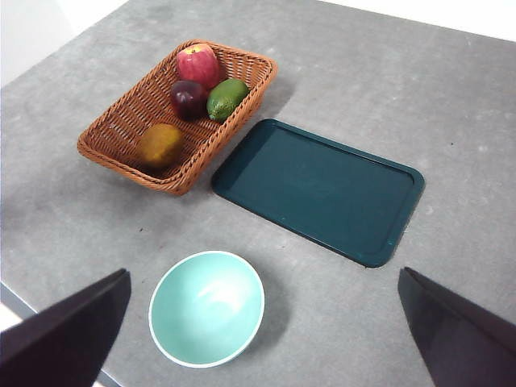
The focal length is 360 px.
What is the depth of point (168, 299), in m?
0.404
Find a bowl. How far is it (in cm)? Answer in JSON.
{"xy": [207, 308], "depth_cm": 43.0}
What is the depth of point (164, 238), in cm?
49.1
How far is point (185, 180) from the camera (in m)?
0.472
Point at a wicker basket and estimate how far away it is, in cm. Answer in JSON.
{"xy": [121, 121], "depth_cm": 56.9}
